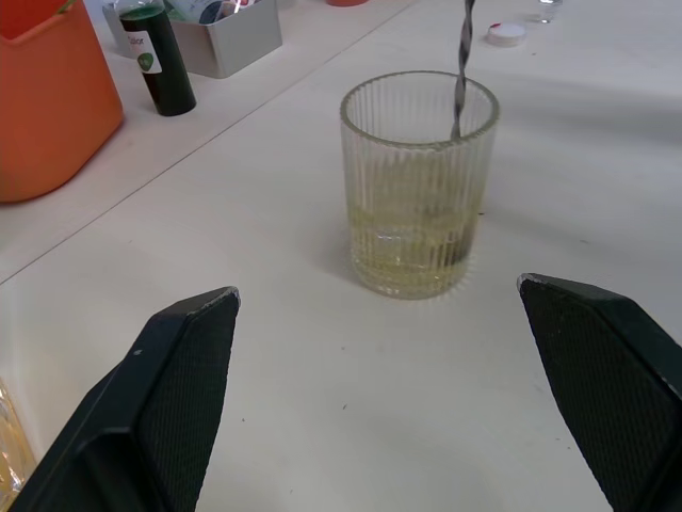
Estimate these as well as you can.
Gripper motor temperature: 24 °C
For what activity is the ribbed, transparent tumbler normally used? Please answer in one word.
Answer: Drinking
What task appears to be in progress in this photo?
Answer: Stirring a liquid
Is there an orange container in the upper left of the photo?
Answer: Yes, there is an orange container in the upper left.
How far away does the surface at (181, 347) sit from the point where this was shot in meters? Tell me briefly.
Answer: Approximately 0.069 m.
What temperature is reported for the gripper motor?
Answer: 24 °C
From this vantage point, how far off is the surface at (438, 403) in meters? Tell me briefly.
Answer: Roughly 0.184 m from the viewpoint.
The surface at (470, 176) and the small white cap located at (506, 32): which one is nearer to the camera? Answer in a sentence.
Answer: It's the surface at (470, 176).
